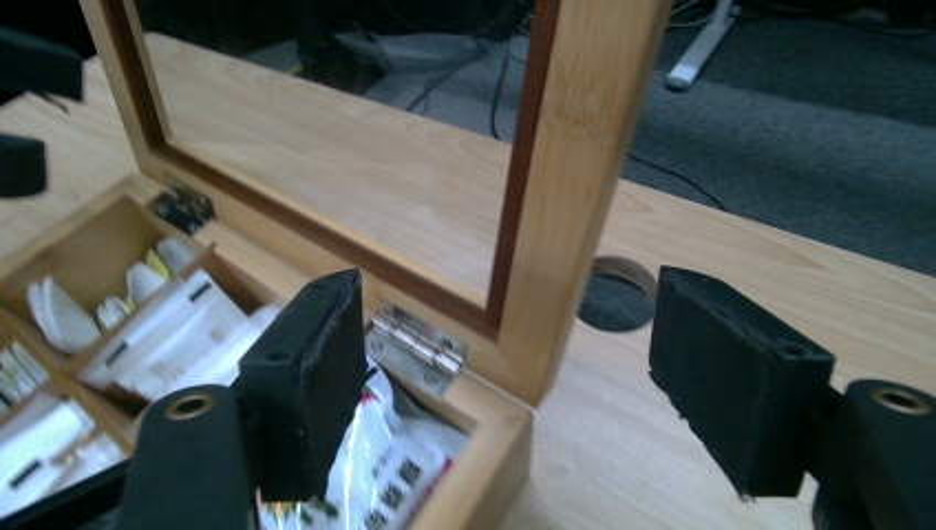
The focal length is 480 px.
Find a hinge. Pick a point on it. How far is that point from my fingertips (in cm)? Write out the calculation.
Where the fingertips would meet: at (505, 293), depth: about 11.2 cm
Hinge: at (407, 345), depth: about 16.6 cm
Ahead = object depth - fingertip depth = 16.6 - 11.2 = 5.4 cm
Right of the fingertips: about -3.0 cm
Down from the fingertips: about 2.1 cm
Total distance = sqrt(ahead^2 + right^2 + down^2) = sqrt(5.4^2 + (-3.0)^2 + 2.1^2) = 6.5 cm
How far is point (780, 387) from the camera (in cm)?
6.5
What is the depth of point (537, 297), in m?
0.13
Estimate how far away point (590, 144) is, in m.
0.10
